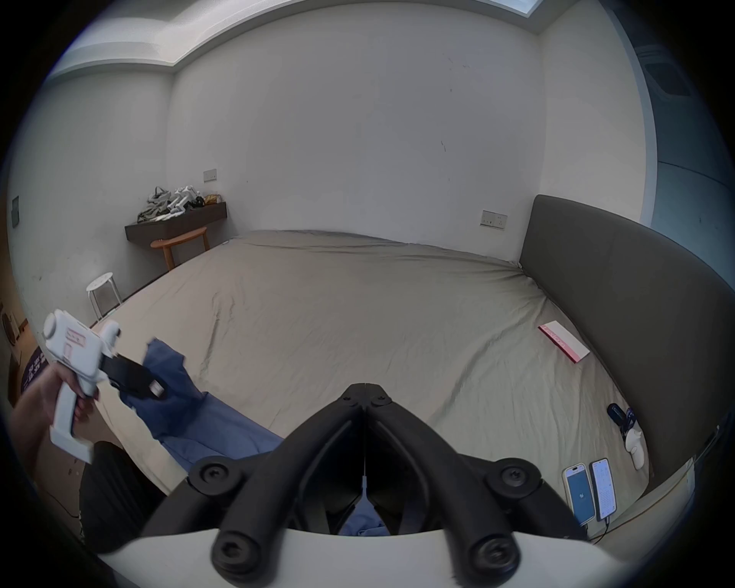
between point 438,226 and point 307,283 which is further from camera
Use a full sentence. Between point 438,226 and point 307,283, the object deeper in the scene is point 438,226.
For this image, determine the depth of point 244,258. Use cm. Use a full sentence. The distance between the lens and point 244,258 is 102.5 centimeters.
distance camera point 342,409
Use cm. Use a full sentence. Seen from the camera, point 342,409 lies at a depth of 8.2 centimeters.
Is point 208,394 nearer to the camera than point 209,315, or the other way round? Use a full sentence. Checking point 209,315 against point 208,394, the one with less depth is point 208,394.
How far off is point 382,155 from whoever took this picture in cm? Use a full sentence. The range from the camera to point 382,155 is 114.6 centimeters.
